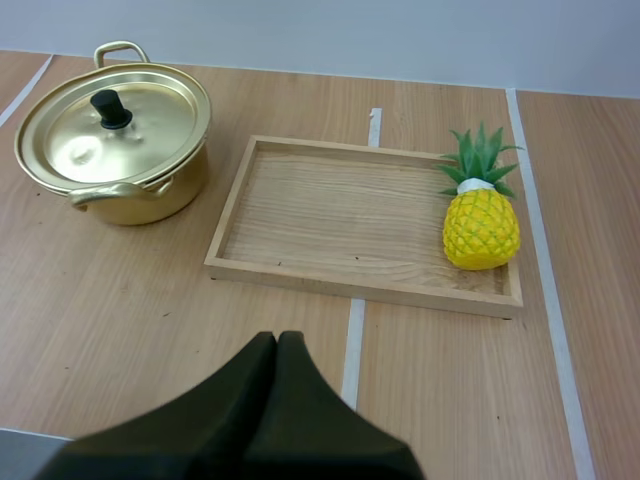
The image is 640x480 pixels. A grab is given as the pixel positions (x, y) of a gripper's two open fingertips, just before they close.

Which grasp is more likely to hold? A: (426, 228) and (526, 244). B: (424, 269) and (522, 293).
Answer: A

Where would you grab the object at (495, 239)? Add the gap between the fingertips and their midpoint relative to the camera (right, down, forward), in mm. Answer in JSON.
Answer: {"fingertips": [[420, 212], [518, 214]], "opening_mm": 85, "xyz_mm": [128, -27, 336]}

